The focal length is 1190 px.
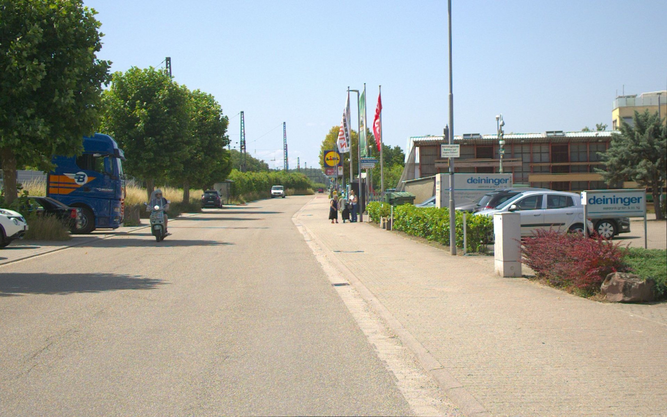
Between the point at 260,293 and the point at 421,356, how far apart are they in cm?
725

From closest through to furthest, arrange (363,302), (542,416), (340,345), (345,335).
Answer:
(542,416) → (340,345) → (345,335) → (363,302)

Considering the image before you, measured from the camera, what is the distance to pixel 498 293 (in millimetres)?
17469

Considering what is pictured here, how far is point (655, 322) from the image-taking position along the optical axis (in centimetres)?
1344

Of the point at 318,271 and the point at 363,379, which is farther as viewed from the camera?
the point at 318,271

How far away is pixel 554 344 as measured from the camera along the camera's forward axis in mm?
11437

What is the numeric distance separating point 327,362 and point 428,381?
1.46 meters

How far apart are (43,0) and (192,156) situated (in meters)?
37.4

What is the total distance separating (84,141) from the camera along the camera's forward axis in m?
37.6

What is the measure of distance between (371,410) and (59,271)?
15.6m

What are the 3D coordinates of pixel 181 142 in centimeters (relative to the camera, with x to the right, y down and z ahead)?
(-903, -367, 7162)

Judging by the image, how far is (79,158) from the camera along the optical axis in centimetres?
4373

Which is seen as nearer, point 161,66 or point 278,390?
point 278,390

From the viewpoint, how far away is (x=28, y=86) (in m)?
35.5

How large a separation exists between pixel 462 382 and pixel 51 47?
29.6 metres

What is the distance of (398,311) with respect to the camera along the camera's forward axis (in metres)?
14.7

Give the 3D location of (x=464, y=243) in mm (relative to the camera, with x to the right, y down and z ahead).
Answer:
(3126, 916, 27946)

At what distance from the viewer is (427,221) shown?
125 ft

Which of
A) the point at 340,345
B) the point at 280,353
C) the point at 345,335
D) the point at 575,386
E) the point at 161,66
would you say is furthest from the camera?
the point at 161,66

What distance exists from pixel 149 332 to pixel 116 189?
103 feet

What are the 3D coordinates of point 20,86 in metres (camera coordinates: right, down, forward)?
(-9.29, -3.49, 35.52)

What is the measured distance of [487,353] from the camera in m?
11.0
